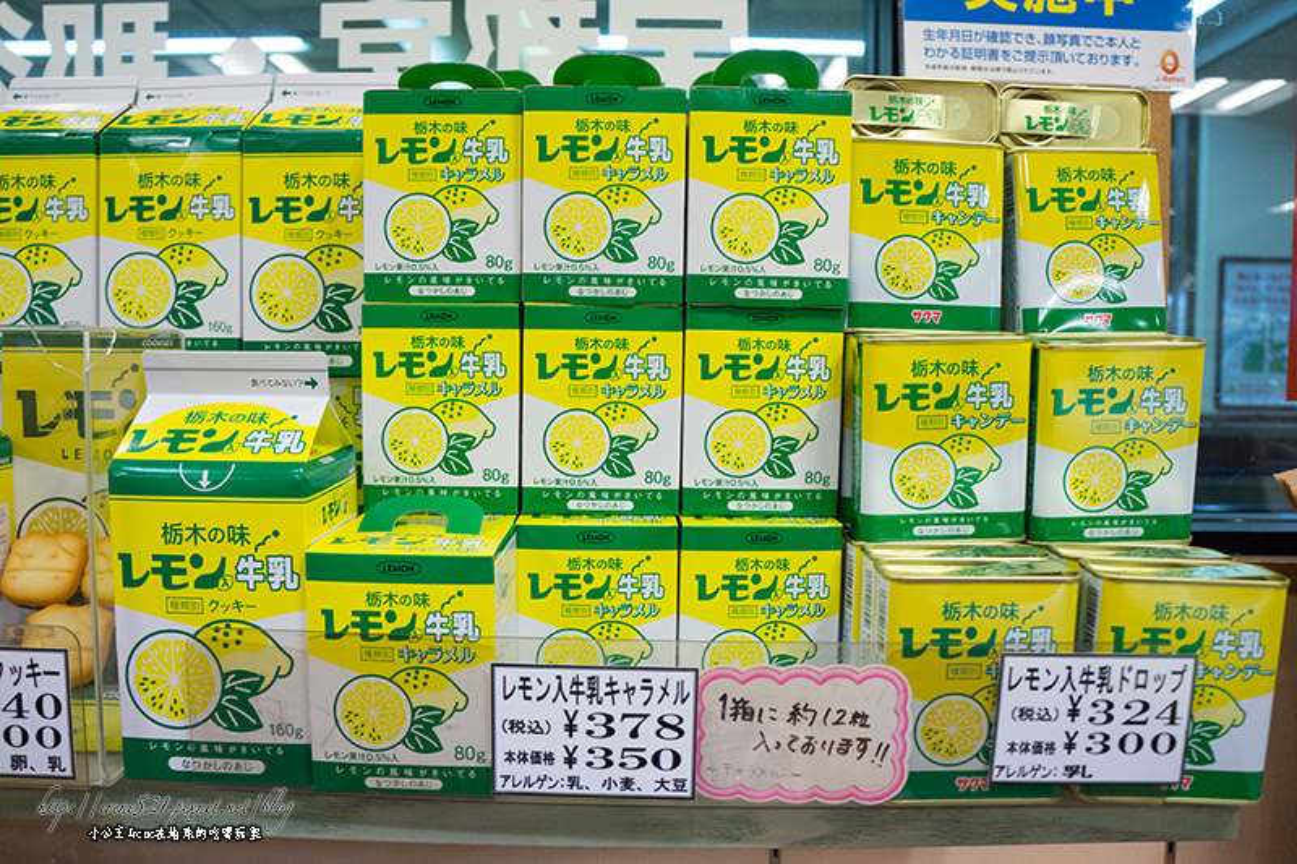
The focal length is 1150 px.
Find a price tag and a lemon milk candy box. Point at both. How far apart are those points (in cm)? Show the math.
Price tag: pixel (594, 731), depth ≈ 48.2 cm
Lemon milk candy box: pixel (222, 560), depth ≈ 52.2 cm
Gap across the image ≈ 18.3 cm
Depth gap = 52.2 - 48.2 = 4.0 cm
Total distance = √(gap across the image² + depth gap²) = √(18.3² + 4.0²) = 18.7 cm
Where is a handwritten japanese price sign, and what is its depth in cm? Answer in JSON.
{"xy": [803, 733], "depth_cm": 48.7}
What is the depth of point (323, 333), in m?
0.659
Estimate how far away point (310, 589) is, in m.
0.515
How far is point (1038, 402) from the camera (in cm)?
59.1
